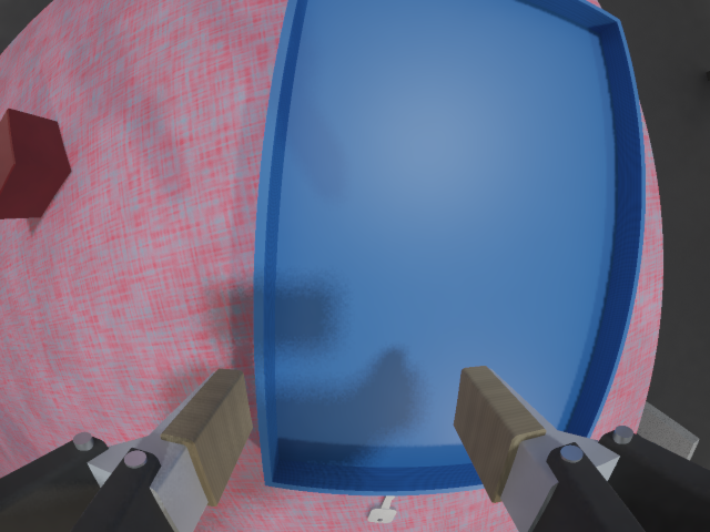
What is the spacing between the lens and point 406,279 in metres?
0.14

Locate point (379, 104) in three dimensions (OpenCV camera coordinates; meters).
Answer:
(0.012, -0.076, 0.130)

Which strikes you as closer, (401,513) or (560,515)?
(560,515)

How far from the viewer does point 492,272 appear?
141 millimetres

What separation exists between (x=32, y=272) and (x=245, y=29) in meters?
0.23

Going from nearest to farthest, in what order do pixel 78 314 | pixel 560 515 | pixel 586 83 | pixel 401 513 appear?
pixel 560 515, pixel 586 83, pixel 78 314, pixel 401 513

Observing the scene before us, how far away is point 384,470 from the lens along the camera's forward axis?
6.08 inches

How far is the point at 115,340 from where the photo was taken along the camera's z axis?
0.15 metres

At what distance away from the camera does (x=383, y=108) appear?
0.13 meters

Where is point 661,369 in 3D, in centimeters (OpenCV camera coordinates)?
(188.6, 63.8, 112.8)

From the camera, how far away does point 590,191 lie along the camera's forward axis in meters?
0.14

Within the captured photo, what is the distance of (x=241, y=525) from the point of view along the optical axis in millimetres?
172

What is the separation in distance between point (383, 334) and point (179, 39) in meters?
0.20

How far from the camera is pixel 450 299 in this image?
0.469ft

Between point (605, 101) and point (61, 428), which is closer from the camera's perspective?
point (605, 101)

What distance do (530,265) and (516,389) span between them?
0.07 m
